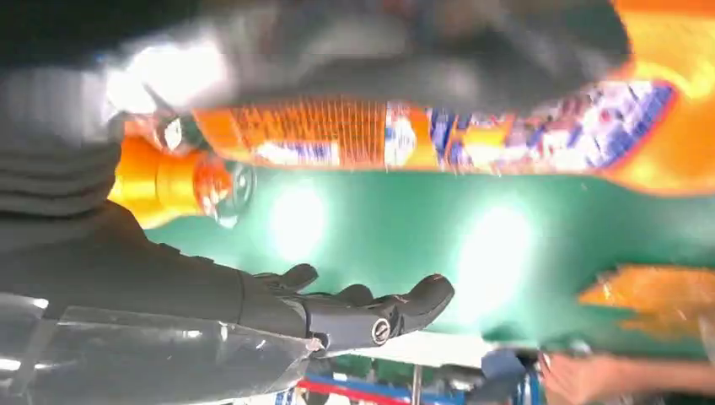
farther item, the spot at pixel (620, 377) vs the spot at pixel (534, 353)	The spot at pixel (534, 353)
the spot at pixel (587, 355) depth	70.6cm
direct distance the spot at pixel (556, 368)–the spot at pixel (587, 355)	6.5cm
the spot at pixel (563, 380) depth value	72.6cm
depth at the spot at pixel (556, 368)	73.5cm
